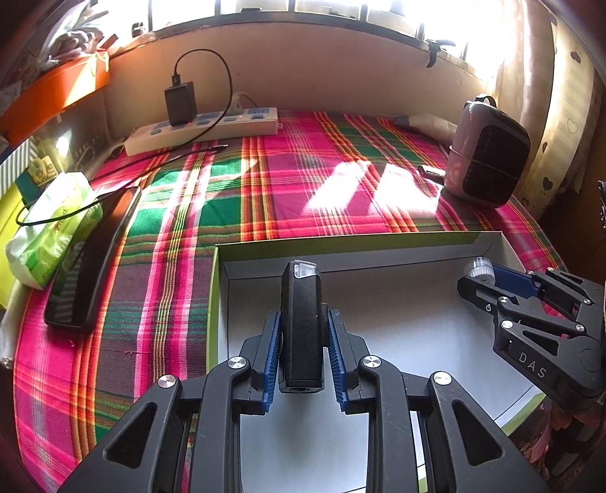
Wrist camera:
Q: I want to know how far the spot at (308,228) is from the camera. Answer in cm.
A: 18.7
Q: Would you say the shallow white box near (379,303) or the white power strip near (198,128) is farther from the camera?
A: white power strip
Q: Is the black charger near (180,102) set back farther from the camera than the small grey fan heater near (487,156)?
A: yes
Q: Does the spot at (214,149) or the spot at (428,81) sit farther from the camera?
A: spot at (428,81)
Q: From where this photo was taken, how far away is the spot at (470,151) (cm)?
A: 19.1
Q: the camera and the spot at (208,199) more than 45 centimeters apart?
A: no
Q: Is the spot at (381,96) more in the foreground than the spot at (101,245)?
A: no
